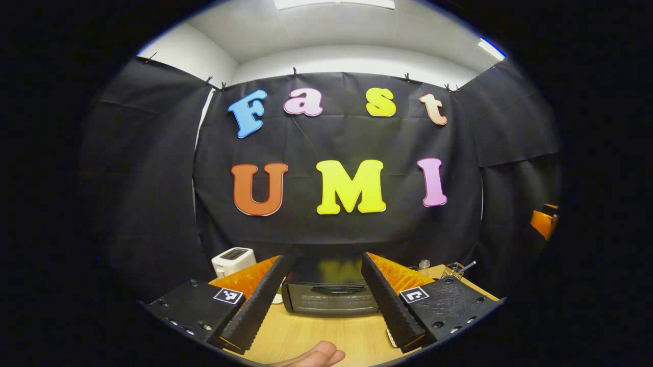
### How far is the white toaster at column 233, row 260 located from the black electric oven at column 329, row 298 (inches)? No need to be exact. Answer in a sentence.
The 3D distance between the white toaster at column 233, row 260 and the black electric oven at column 329, row 298 comes to 17 inches.

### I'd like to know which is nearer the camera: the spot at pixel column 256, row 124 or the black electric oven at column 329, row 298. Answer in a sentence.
Of the spot at pixel column 256, row 124 and the black electric oven at column 329, row 298, the camera is closer to the black electric oven at column 329, row 298.

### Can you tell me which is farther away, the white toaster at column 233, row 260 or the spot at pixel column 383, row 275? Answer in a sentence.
Looking at the white toaster at column 233, row 260 and the spot at pixel column 383, row 275, the one further back is the white toaster at column 233, row 260.

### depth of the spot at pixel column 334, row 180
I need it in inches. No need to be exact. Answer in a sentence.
The z-distance from the camera to the spot at pixel column 334, row 180 is 33 inches.

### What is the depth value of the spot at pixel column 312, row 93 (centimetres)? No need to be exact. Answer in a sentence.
From the lens, the spot at pixel column 312, row 93 is about 86 centimetres away.

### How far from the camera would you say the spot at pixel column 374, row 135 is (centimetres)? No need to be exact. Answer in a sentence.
The camera is separated from the spot at pixel column 374, row 135 by 85 centimetres.

